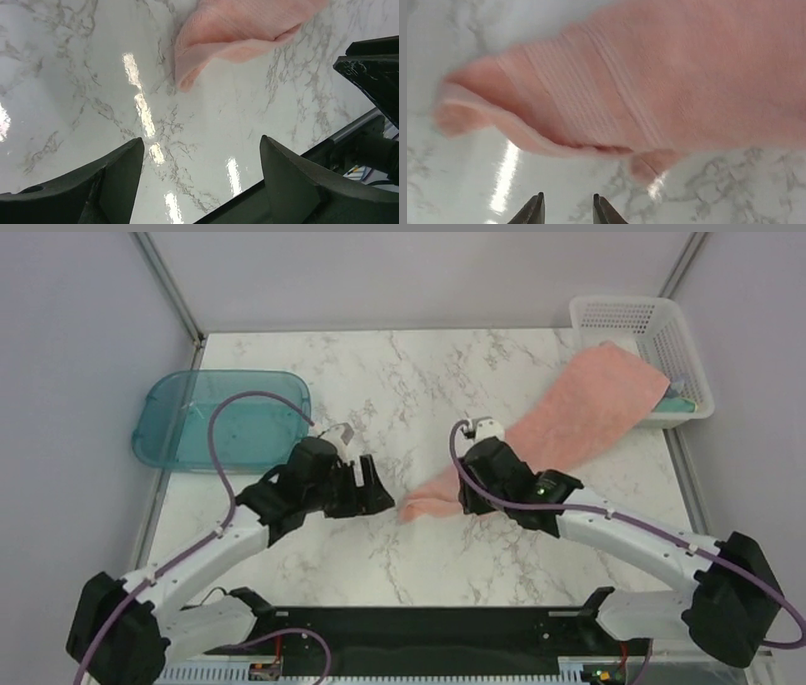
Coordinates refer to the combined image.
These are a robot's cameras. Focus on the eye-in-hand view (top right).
- Is the gripper going to be short of the salmon-pink towel at column 679, row 68 even after moving 200 millimeters in the direction it points?
- nope
- quick check: the salmon-pink towel at column 679, row 68 left or right of the tool tip
- right
